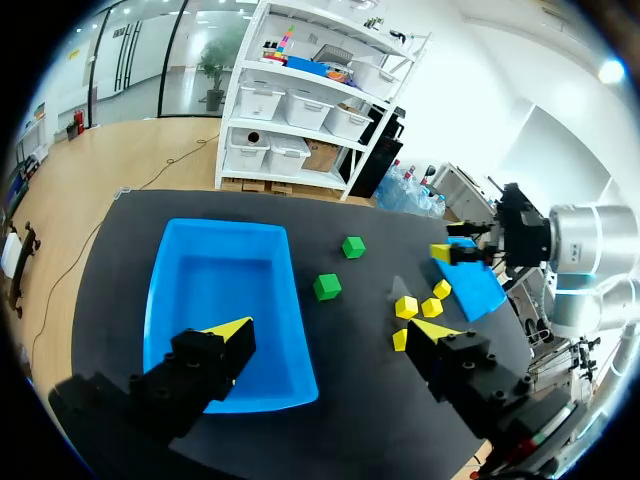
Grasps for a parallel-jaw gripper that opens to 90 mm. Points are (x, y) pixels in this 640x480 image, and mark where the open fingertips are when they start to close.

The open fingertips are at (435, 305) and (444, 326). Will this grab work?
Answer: No

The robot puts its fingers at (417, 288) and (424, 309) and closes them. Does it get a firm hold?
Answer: No

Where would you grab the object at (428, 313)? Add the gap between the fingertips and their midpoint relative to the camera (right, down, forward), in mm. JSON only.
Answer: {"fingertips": [[421, 300], [431, 321]], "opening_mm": 50, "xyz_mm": [198, 135, 385]}

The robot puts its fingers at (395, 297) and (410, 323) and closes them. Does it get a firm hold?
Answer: Yes

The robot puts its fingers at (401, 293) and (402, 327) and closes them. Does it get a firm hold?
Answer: Yes

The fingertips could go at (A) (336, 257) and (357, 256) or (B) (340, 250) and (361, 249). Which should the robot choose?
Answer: B

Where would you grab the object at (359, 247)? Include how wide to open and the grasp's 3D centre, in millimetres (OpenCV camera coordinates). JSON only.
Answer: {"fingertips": [[337, 239], [366, 261]], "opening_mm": 72, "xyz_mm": [44, 11, 418]}

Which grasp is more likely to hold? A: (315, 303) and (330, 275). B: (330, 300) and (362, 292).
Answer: A

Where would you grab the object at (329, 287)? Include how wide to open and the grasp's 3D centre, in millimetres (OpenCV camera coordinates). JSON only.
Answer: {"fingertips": [[314, 270], [336, 310]], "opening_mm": 77, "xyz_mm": [-7, 72, 332]}

